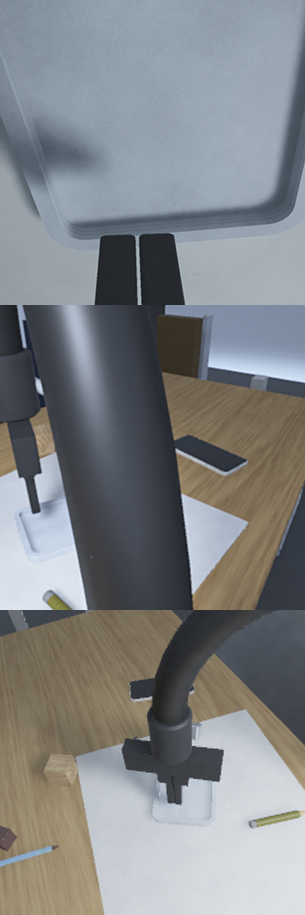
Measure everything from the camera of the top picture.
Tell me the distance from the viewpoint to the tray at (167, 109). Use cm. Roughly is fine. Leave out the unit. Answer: 11
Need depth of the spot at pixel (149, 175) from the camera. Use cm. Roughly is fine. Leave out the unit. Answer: 12
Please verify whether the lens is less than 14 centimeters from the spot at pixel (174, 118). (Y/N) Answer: Y
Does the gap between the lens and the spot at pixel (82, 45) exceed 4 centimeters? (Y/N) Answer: Y
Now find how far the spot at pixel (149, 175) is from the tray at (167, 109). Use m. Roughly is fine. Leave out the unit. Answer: 0.03
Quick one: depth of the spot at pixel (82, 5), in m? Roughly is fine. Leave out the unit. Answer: 0.09
